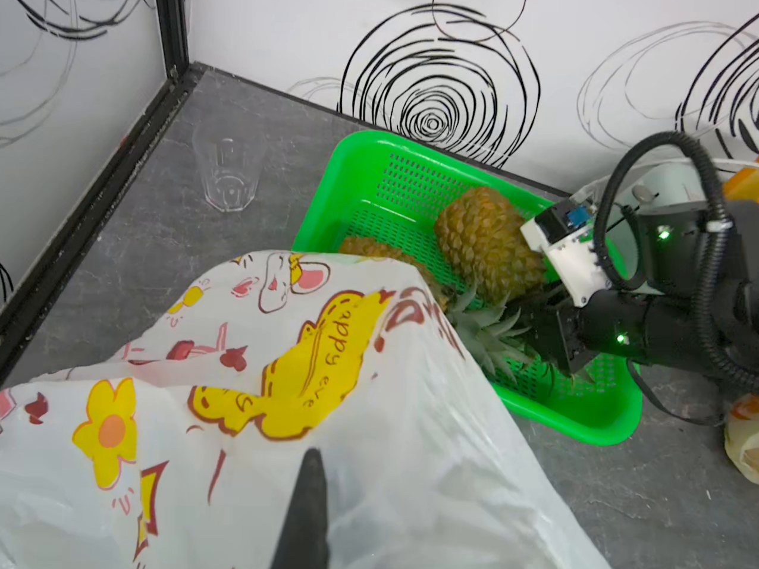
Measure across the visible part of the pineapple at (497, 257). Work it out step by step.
True size: about 12.5 cm
Edges: (457, 199), (523, 294)
Apparent size = sqrt((523 - 457)^2 + (294 - 199)^2) = 116 px
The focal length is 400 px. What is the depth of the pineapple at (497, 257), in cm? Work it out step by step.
Depth = focal length * true size / apparent size = 400 * 12.5 / 116 = 43.1 cm
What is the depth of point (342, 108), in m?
0.68
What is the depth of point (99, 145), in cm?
53.8
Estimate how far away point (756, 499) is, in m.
0.47
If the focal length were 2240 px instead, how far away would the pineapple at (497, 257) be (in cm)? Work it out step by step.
Depth = focal length * true size / apparent size = 2240 * 12.5 / 116 = 241.4 cm
